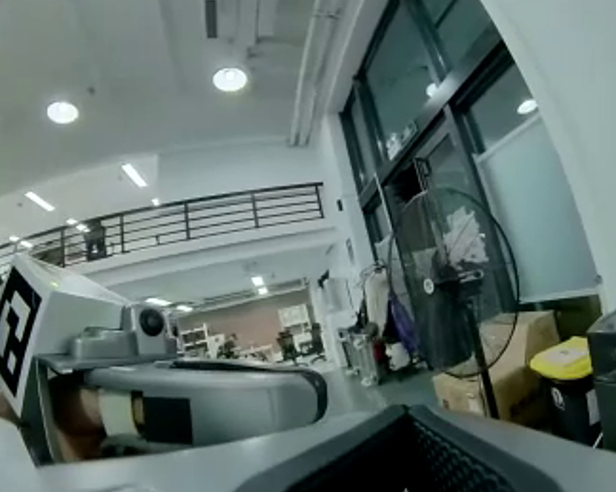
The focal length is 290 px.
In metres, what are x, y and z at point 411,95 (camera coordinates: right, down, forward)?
(1.070, -1.736, 2.945)

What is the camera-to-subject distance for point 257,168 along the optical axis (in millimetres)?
5753

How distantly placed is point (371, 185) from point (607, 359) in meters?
3.845

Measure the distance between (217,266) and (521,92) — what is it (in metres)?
5.099

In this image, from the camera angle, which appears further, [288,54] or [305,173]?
[305,173]

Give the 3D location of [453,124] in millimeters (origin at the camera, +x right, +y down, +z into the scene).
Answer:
(1166, -1073, 2142)

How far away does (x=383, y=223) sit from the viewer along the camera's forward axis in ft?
13.549

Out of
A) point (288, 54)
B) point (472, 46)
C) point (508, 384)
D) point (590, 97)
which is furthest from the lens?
point (288, 54)

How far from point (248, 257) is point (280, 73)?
10.446 ft

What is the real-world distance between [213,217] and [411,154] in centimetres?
377.9

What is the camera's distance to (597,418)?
2.183 ft

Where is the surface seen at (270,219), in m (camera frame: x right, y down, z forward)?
(-0.681, -0.485, 5.497)

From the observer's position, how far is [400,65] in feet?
10.136

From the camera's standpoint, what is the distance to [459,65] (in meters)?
1.897

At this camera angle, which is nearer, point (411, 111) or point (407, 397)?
point (407, 397)

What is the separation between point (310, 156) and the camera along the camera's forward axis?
5944 millimetres

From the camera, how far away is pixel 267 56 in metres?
4.357

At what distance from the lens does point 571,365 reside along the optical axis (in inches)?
31.09

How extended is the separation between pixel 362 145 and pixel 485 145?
2685 millimetres

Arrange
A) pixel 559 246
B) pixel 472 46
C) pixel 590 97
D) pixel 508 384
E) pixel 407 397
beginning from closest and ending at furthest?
pixel 590 97
pixel 508 384
pixel 559 246
pixel 472 46
pixel 407 397

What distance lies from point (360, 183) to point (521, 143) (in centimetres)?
318.4

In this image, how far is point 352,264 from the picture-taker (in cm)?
471.7

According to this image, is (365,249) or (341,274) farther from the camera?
(341,274)
